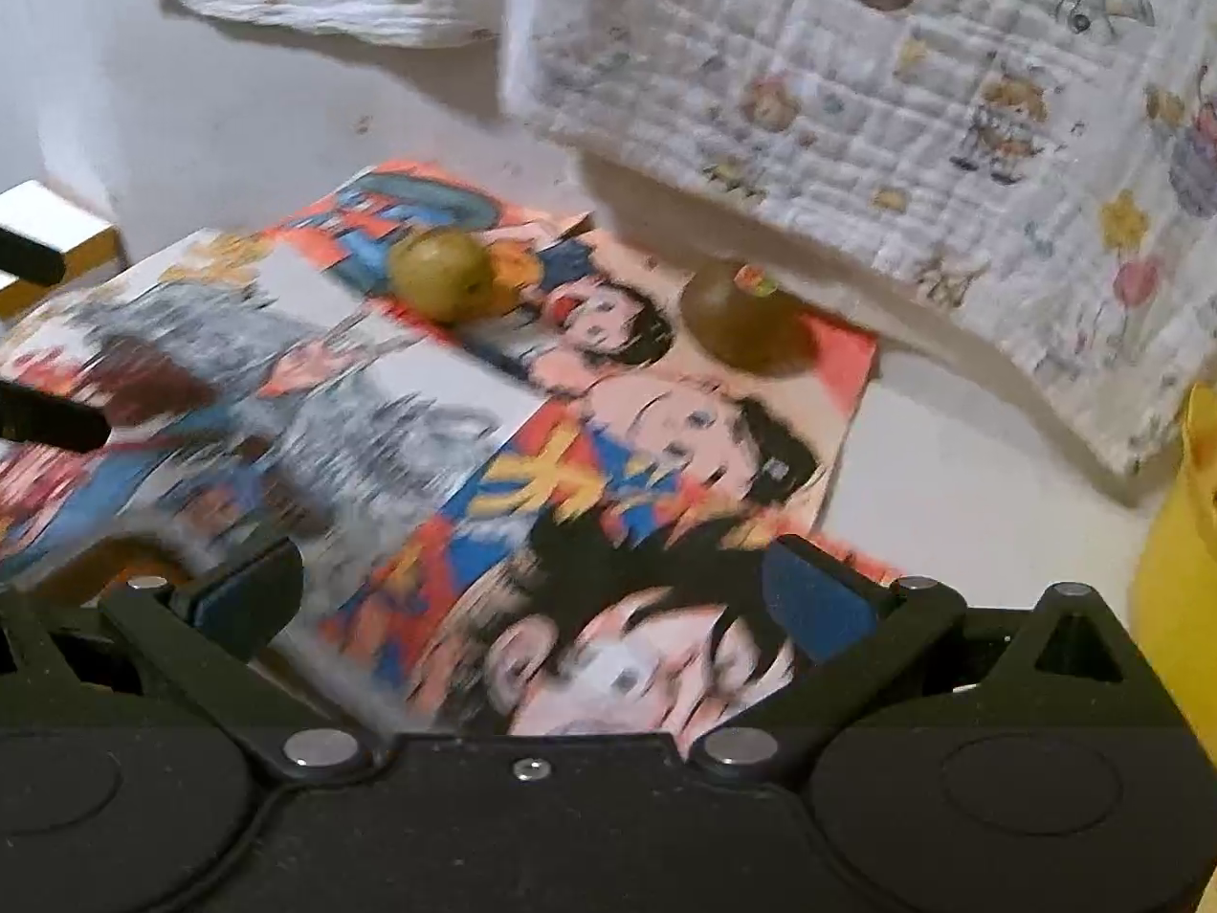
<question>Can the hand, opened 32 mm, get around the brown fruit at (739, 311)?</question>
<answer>Nope</answer>
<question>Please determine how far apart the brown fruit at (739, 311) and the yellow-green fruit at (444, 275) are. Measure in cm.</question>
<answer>15.7 cm</answer>
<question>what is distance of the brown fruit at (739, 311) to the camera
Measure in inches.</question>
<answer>14.7 in</answer>
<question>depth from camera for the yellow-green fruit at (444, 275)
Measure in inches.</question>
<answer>14.2 in</answer>
